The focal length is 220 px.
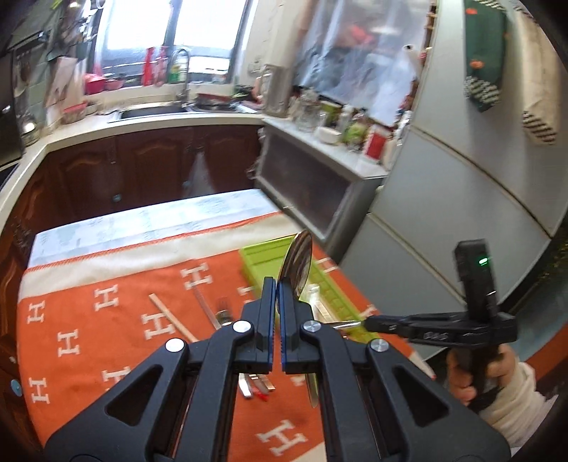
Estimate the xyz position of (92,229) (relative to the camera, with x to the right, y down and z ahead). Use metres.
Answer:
(-0.426, 0.013, 0.367)

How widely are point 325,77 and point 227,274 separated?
3.953 ft

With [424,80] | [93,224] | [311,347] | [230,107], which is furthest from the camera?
[230,107]

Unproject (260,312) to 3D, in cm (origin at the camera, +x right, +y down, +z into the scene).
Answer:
(-0.8, 3.8, 8.8)

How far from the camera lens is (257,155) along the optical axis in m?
1.173

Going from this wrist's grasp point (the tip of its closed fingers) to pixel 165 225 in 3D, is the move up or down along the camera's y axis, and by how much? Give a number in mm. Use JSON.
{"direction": "up", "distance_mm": 30}

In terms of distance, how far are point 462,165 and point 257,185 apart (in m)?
1.024

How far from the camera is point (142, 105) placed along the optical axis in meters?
0.986

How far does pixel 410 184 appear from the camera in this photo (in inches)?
22.37

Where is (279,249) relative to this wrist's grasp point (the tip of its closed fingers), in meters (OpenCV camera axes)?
(0.002, 0.017, 0.303)

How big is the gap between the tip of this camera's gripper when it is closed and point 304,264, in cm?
2.2

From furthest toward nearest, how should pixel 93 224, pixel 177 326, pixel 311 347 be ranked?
pixel 93 224
pixel 177 326
pixel 311 347

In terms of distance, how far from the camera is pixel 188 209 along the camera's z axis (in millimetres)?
508

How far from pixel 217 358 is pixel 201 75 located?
1.635 meters

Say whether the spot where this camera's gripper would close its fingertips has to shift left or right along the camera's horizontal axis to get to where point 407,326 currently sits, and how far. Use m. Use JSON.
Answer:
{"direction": "right", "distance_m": 0.127}

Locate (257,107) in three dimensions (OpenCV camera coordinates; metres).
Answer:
(-0.125, -0.692, 1.178)

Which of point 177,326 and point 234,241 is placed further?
point 234,241

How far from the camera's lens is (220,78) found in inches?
50.47

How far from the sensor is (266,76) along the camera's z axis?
1.001 metres

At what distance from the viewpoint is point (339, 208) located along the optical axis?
0.800 metres

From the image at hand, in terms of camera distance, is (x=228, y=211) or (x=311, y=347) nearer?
(x=311, y=347)

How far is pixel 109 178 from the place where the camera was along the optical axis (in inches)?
28.84

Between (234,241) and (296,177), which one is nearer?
(234,241)

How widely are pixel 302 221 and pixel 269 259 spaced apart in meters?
0.535

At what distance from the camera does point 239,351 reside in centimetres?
7.0

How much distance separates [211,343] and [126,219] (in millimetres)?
487

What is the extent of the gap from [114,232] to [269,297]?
1.493ft
